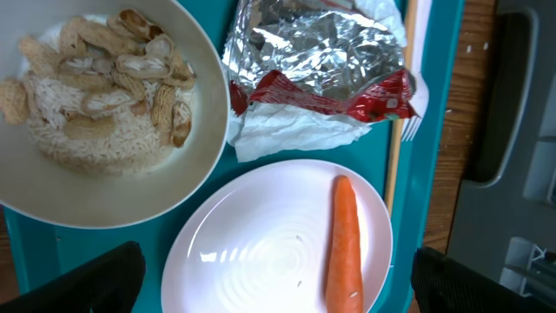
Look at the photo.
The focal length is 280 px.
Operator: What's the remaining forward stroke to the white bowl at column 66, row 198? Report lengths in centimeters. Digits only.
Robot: 5.3
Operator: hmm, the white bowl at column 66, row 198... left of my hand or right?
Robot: left
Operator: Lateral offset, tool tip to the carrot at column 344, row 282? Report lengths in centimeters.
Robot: 5.5 to the right
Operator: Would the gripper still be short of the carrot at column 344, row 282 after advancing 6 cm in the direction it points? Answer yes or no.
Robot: Yes.
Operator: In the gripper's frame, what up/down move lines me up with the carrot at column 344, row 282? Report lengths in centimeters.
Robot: 12.2 down
